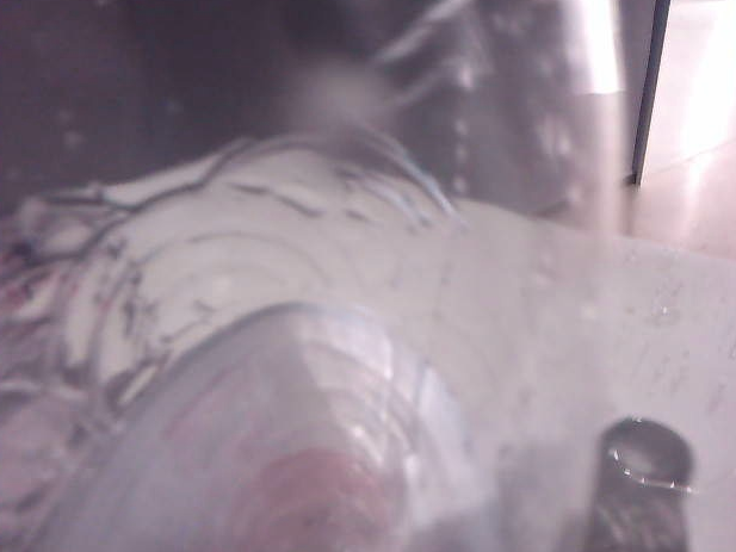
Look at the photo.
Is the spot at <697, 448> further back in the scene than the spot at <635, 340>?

No

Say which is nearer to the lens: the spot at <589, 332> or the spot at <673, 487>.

The spot at <673, 487>

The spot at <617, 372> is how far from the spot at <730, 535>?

0.087m

